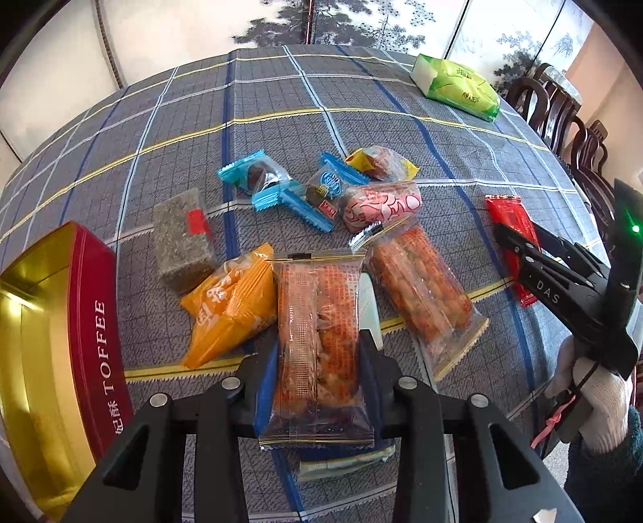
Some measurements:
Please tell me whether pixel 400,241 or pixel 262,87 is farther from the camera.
pixel 262,87
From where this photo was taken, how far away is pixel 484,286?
16.8cm
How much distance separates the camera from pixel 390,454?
10.8cm
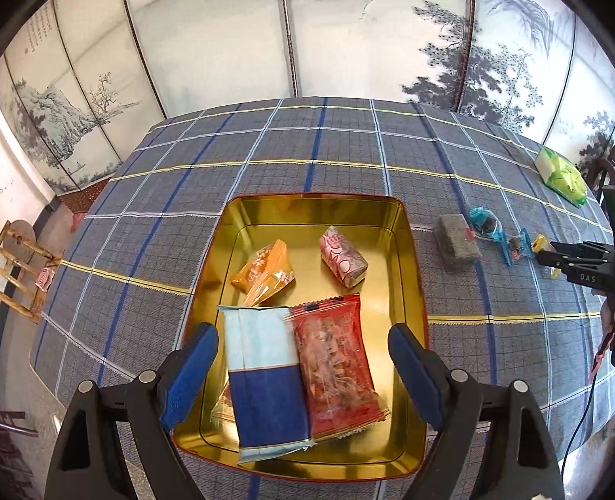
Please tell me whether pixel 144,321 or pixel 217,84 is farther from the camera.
pixel 217,84
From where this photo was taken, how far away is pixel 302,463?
13.9cm
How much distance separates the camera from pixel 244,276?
22.2cm
